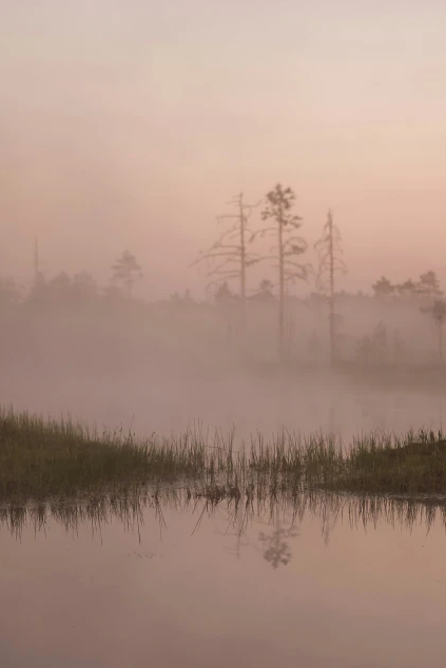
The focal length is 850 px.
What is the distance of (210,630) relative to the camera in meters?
8.63

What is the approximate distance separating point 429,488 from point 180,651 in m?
8.78

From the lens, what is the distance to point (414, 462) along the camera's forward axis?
17.1 meters

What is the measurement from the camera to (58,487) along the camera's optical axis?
50.9 feet

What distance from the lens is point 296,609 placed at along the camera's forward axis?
9.20 m

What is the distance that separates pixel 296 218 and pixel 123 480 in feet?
176

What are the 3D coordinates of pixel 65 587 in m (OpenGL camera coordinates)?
(-1.82, -2.94, -9.95)

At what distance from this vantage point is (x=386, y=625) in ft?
28.5

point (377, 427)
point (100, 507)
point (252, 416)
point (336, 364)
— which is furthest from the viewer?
point (336, 364)

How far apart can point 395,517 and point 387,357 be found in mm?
61023

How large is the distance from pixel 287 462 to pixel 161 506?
13.4 ft

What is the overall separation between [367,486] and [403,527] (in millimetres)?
2926

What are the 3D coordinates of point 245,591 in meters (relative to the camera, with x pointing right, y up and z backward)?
(0.26, -2.97, -9.84)

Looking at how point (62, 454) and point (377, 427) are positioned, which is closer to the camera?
point (62, 454)

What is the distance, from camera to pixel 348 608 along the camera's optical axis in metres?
9.24

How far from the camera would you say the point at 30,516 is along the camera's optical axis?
1377 centimetres

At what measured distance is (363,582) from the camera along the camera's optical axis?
10187 millimetres

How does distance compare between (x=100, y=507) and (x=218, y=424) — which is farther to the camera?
(x=218, y=424)

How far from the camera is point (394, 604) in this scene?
30.7 feet

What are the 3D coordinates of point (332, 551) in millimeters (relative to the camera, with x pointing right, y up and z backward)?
(1498, -2976, -11637)

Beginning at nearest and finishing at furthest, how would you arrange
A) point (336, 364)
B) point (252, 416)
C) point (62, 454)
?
point (62, 454) < point (252, 416) < point (336, 364)

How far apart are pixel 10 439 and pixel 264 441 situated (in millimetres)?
9290

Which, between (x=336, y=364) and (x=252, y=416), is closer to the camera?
(x=252, y=416)
